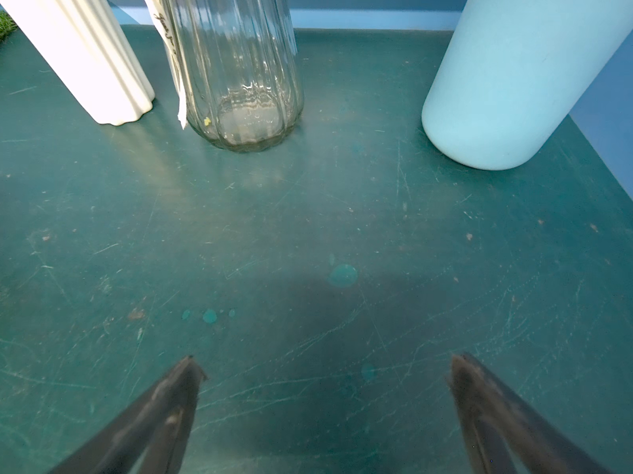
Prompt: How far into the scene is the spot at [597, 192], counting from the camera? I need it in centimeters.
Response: 22.6 cm

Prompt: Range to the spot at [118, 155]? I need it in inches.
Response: 9.3 in

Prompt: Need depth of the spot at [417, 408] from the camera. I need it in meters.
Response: 0.150 m

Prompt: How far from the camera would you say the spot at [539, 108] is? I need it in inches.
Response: 6.8 in

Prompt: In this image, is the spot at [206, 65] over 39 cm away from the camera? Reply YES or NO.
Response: NO

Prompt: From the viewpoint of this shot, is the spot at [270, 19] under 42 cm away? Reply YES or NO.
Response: YES

